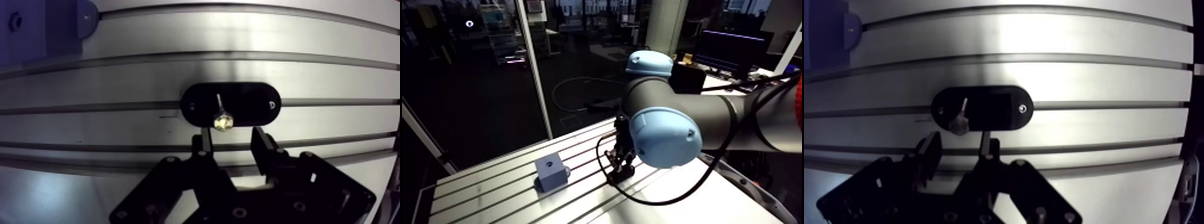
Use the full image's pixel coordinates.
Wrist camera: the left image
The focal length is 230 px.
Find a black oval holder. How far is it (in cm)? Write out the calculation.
Location: (250, 104)
Edges: (180, 107), (281, 104)
Span in pixels = sqrt((281 - 180)^2 + (107 - 104)^2) = 101 px
True span: about 10.4 cm
Depth = focal length * true span / span in pixels = 230 * 10.4 / 101 = 23.7 cm
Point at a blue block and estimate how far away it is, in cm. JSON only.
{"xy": [41, 30], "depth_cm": 14.9}
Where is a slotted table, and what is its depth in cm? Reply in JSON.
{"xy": [238, 36], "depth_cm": 21.6}
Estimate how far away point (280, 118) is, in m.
0.240
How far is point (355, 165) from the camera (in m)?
0.243
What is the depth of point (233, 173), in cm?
25.1
